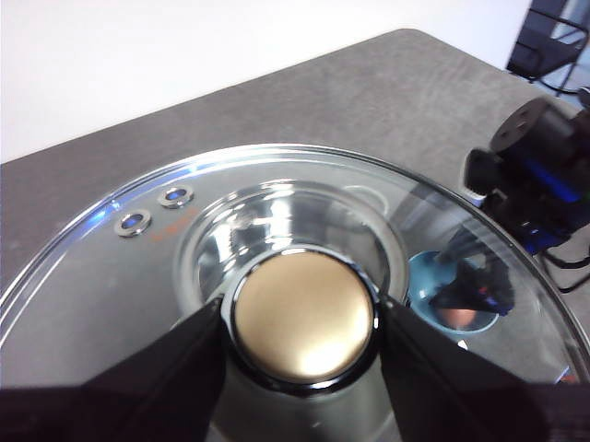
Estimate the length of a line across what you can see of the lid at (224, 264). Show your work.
Physical size ≈ 21.9 cm
Opposite edges: (28, 266), (532, 262)
Apparent size = √((532 - 28)² + (266 - 262)²) = 504 px
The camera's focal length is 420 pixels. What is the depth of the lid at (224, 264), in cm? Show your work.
Depth = focal length · physical size / apparent size = 420 · 21.9 / 504 = 18.2 cm
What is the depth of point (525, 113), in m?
0.355
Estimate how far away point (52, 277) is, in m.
0.173
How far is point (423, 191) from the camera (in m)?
0.221
